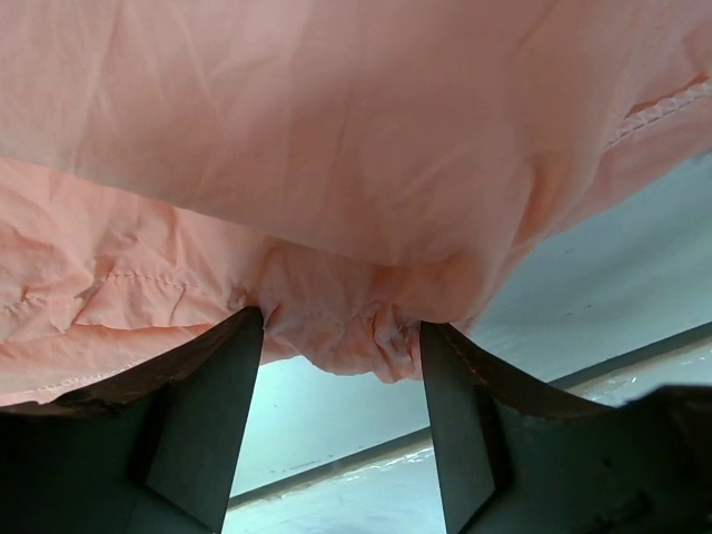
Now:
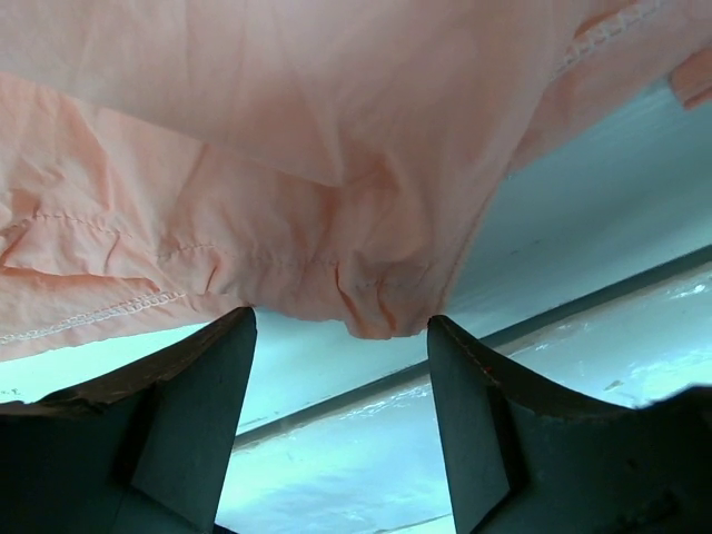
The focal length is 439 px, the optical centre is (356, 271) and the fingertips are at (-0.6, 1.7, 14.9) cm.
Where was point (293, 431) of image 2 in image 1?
[345, 473]
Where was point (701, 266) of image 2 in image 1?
out of view
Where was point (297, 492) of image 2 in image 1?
[345, 531]
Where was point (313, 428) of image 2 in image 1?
[364, 471]
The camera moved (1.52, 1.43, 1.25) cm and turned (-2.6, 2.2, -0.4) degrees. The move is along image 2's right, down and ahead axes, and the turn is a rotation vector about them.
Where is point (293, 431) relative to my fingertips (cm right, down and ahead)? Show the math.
Match in image 1: (345, 473)
Lens distortion: small
Corrected for the turn = (345, 473) rotated by (2.6, -2.2, 0.4) degrees = (327, 450)
Parallax in x = 327 - 293 = 34 px
Pixels from centre = 327 - 356 = -29 px
Depth = (focal length · move right - pixels from centre · move ahead) / parallax = (439 · 1.52 - (-29) · 1.25) / 34 = (667.28 - (-36.25)) / 34 = 703.53 / 34 = 20.7 cm
Right of the camera = (x - centre x) · depth / focal length = (293 - 356) · 20.7 / 439 = -3.0 cm
Down from the camera = (y - centre y) · depth / focal length = (431 - 271) · 20.7 / 439 = 7.5 cm
From the fingertips = (right, down, depth) - fingertips = (-3.0, 7.5, 20.7) - (-0.6, 1.7, 14.9) = (-2.4, 5.8, 5.8) cm
Between the fingers? no
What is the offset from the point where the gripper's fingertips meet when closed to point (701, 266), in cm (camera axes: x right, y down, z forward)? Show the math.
Match in image 1: out of view, so can't triangulate
Estimated depth ≈ 14.3 cm
Right of the camera ≈ 11.4 cm
Down from the camera ≈ -0.2 cm
From the fingertips = (right, down, depth) - fingertips = (11.4, -0.2, 14.3) - (-0.6, 1.7, 14.9) = (12.0, -1.9, -0.6) cm
Between the fingers? no
